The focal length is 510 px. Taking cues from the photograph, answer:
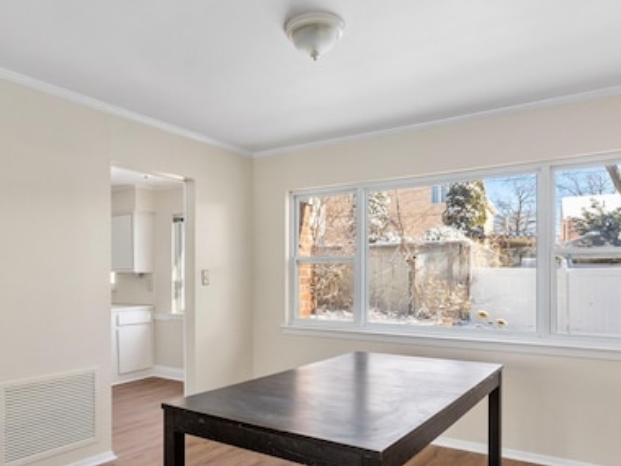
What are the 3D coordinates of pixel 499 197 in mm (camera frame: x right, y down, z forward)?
(1349, -244, 3807)

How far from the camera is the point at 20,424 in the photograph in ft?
9.09

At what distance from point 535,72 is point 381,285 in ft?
6.32

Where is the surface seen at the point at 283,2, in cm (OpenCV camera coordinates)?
(-12, -96, 222)

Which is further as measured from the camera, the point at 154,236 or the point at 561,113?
the point at 154,236

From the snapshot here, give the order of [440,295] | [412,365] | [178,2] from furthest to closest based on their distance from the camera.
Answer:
1. [440,295]
2. [412,365]
3. [178,2]

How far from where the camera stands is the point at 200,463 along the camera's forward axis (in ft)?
10.7

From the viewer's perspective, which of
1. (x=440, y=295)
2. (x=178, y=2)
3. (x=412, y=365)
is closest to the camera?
(x=178, y=2)

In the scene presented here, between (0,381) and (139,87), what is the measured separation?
1918mm

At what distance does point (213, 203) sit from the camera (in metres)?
4.40

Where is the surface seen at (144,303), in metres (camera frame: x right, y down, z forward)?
(-2.09, 0.89, 6.18)

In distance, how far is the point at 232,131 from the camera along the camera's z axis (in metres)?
4.15

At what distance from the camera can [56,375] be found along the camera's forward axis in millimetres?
2987

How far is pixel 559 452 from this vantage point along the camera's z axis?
334 cm

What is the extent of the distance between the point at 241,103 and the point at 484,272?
2114mm

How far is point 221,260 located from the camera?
4.46 meters

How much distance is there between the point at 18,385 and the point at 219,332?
6.02 feet

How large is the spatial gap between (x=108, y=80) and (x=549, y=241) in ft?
9.90

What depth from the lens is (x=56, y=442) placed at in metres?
2.95

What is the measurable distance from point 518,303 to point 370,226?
4.34 ft

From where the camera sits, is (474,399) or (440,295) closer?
(474,399)

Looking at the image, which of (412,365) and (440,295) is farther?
(440,295)

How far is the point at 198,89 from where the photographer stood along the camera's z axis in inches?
126
